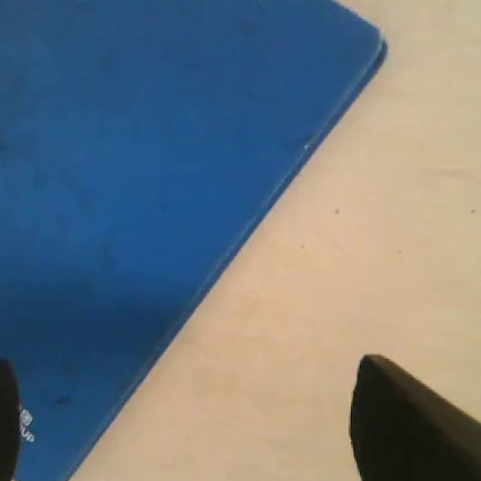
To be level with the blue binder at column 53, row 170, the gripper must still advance 7.8 cm.
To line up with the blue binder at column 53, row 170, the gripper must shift left.
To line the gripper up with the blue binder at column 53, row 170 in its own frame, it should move 4.1 cm left and 3.2 cm up.
